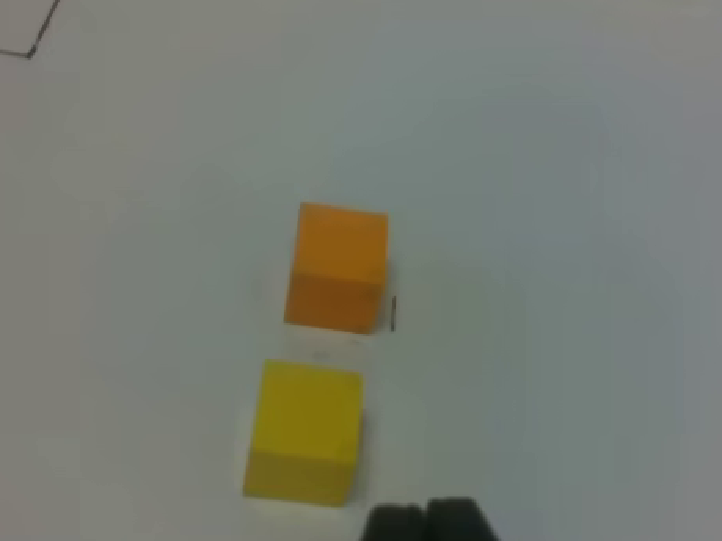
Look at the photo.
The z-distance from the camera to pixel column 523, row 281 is 467 mm.
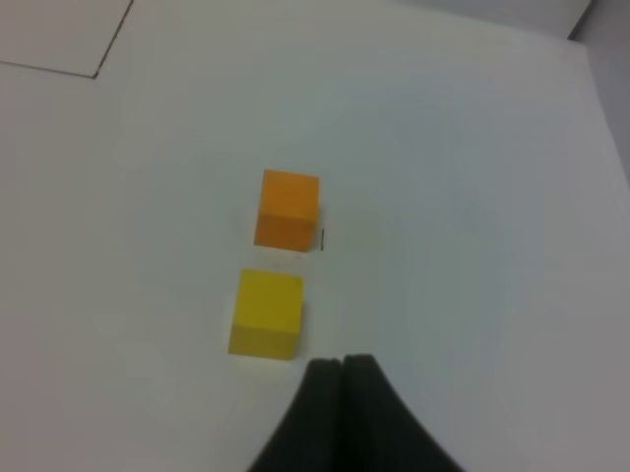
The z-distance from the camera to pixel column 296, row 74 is 559 mm.
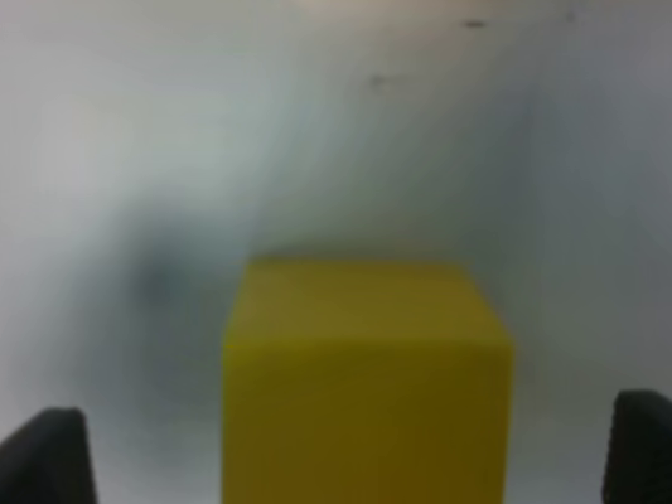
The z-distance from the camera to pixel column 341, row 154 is 128 mm.
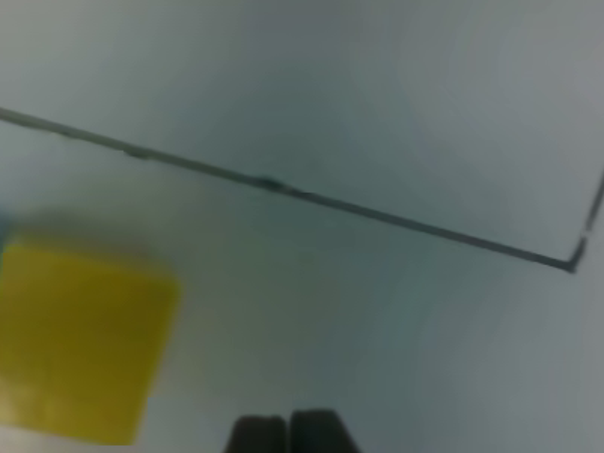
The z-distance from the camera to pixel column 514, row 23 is 247 mm.
